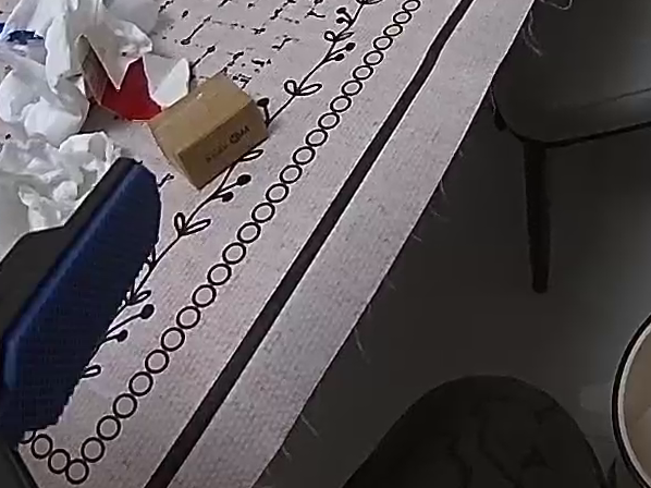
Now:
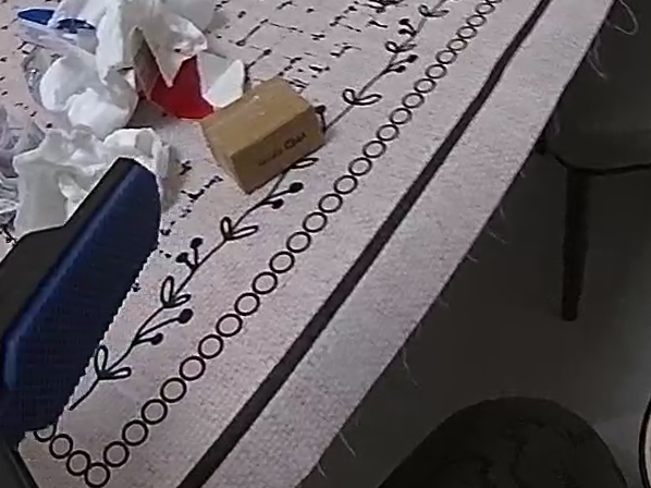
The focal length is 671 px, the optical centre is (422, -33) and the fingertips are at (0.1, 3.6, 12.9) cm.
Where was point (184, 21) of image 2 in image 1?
[128, 25]
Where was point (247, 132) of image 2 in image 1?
[193, 129]
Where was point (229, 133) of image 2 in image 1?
[176, 131]
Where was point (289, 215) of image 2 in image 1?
[238, 207]
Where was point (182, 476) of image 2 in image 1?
[155, 467]
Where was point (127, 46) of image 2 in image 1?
[74, 54]
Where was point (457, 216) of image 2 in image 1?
[398, 199]
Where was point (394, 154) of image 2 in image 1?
[336, 141]
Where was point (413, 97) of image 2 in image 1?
[352, 84]
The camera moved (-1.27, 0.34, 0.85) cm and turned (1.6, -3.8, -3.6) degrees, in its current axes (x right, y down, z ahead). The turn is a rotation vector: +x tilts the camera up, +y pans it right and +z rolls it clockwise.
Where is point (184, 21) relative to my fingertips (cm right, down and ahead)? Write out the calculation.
In image 1: (128, 25)
Lens distortion: too large to triangulate
Depth by eye ≈ 34.8 cm
Right of the camera ≈ -12.9 cm
Down from the camera ≈ 2.9 cm
Offset = (right, down, depth) - fingertips = (-12.9, 2.9, 34.8) - (0.1, 3.6, 12.9) = (-13.0, -0.7, 21.9) cm
Between the fingers? no
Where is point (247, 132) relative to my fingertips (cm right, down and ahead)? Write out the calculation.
In image 1: (193, 129)
Lens distortion: too large to triangulate
Depth by eye ≈ 27.9 cm
Right of the camera ≈ -7.6 cm
Down from the camera ≈ 7.2 cm
Offset = (right, down, depth) - fingertips = (-7.6, 7.2, 27.9) - (0.1, 3.6, 12.9) = (-7.7, 3.6, 15.0) cm
Between the fingers? no
